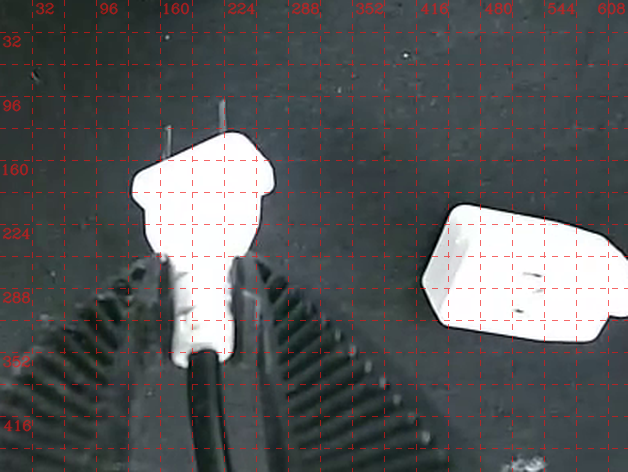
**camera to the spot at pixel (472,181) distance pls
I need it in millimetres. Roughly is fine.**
The spot at pixel (472,181) sits about 209 mm away.

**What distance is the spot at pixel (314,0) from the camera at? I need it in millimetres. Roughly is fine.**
Roughly 181 mm.

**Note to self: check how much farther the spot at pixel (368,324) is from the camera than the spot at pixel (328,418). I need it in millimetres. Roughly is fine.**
Around 137 mm deeper.

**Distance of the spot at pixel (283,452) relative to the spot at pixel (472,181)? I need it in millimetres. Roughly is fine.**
roughly 134 mm

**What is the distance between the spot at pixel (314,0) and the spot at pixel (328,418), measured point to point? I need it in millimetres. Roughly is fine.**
Estimated: 118 mm.

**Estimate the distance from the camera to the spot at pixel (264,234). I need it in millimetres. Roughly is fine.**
The depth is 215 mm.

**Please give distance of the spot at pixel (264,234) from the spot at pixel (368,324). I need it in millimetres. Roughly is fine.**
Roughly 46 mm in a straight line.

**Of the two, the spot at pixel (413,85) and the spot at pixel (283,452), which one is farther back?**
The spot at pixel (413,85), it's more distant.

